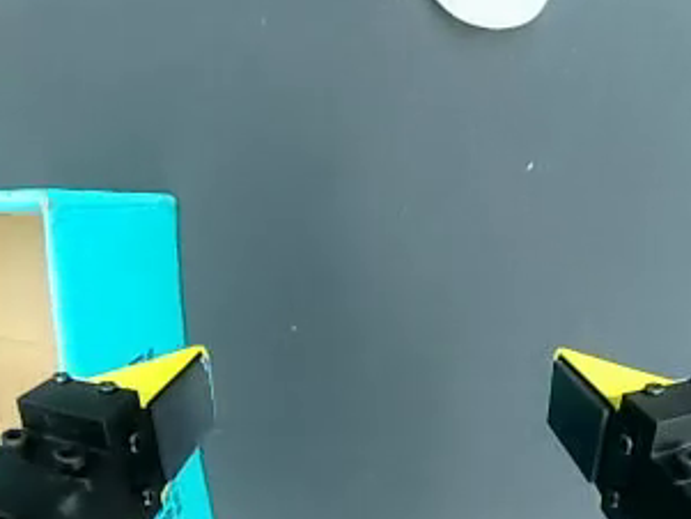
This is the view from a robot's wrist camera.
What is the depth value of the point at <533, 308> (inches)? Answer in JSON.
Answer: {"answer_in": 12.4}
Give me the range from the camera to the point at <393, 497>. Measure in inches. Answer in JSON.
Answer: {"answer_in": 13.4}
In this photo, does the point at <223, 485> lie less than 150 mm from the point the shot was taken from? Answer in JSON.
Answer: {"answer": false}
